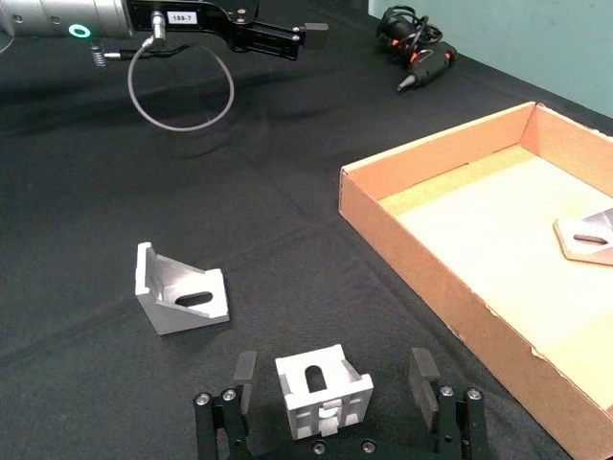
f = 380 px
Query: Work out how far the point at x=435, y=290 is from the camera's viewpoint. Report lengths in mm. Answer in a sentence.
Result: Seen from the camera, the point at x=435, y=290 lies at a depth of 211 mm.
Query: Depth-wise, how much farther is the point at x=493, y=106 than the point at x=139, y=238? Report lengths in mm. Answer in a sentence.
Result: The point at x=493, y=106 is farther from the camera than the point at x=139, y=238 by 139 mm.
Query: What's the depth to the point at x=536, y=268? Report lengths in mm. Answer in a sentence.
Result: In this image, the depth of the point at x=536, y=268 is roughly 243 mm.
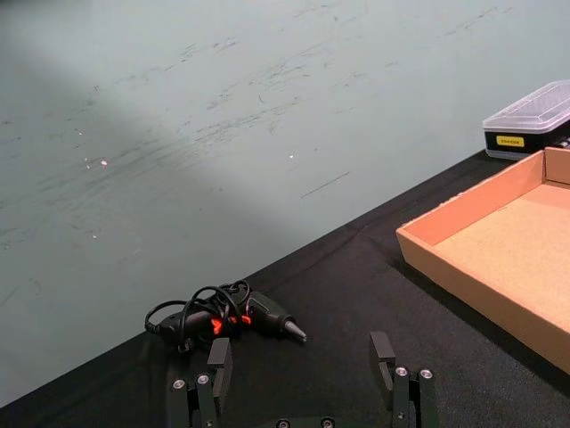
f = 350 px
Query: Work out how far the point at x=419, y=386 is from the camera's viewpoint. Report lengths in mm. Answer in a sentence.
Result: Seen from the camera, the point at x=419, y=386 lies at a depth of 134 mm.
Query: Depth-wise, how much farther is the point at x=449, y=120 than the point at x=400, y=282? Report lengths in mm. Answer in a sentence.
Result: The point at x=449, y=120 is farther from the camera than the point at x=400, y=282 by 456 mm.
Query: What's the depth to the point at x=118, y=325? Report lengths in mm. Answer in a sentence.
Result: In this image, the depth of the point at x=118, y=325 is roughly 709 mm.
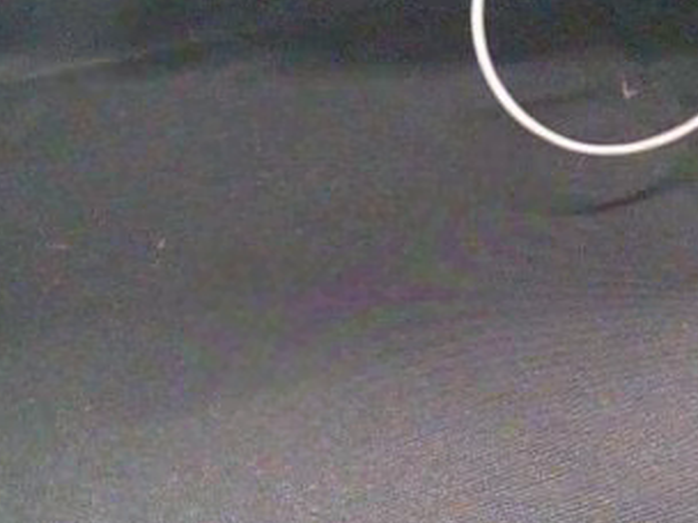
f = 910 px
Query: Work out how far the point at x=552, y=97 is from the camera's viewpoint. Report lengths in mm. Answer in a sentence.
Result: Seen from the camera, the point at x=552, y=97 lies at a depth of 317 mm.
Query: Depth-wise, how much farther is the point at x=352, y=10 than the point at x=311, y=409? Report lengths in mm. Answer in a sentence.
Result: The point at x=352, y=10 is farther from the camera than the point at x=311, y=409 by 128 mm.
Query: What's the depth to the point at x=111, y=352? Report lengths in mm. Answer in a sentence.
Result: In this image, the depth of the point at x=111, y=352 is roughly 259 mm.
